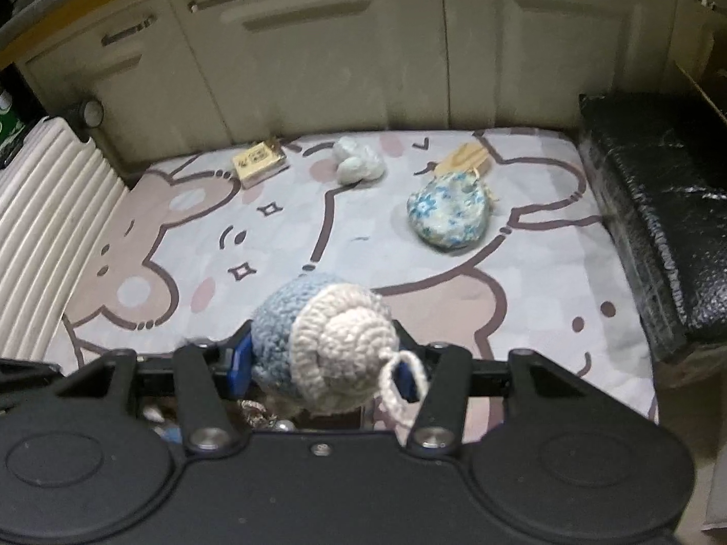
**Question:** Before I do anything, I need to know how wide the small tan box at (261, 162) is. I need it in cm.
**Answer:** 7.6

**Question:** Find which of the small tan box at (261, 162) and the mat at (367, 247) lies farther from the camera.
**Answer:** small tan box

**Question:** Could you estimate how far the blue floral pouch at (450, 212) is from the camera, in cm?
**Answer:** 39.0

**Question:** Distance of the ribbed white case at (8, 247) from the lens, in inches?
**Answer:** 15.1

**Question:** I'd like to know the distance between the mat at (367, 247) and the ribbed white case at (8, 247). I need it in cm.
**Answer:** 47.6

